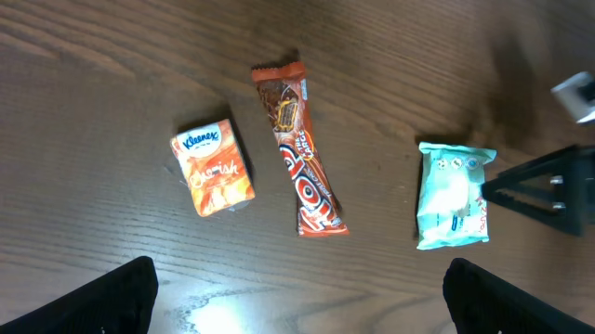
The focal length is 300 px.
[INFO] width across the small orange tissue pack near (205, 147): 5.1 centimeters
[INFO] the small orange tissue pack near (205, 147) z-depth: 25.6 centimeters
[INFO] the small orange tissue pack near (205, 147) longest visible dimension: 7.3 centimeters
